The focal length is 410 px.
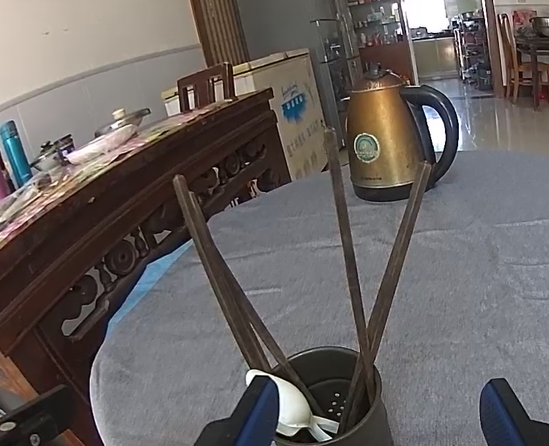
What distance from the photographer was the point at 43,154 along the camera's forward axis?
1222 mm

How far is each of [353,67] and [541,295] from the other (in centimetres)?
381.1

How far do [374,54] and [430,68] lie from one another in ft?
2.610

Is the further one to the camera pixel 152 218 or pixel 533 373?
pixel 152 218

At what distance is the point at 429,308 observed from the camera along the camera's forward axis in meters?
0.409

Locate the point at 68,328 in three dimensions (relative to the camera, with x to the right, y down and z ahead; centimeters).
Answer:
(-34.1, 15.1, 57.5)

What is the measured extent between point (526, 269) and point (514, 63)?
4404mm

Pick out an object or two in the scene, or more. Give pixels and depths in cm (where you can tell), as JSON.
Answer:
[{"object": "white spoon", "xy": [289, 405]}, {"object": "grey tablecloth", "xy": [533, 300], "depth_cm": 36.0}, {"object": "dark cup", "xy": [338, 444], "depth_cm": 19.5}]

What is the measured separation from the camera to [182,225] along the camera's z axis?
2.723 feet

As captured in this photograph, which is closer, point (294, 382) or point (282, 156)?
point (294, 382)

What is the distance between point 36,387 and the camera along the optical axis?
471mm

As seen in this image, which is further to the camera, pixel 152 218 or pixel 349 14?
pixel 349 14

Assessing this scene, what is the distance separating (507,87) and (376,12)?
1.769 meters

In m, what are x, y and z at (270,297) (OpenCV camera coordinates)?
(-0.007, 0.097, 0.529)

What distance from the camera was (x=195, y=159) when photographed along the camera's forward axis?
34.37 inches

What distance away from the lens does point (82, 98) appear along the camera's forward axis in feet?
5.713

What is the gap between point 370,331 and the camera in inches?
8.92

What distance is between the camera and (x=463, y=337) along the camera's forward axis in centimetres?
35.5
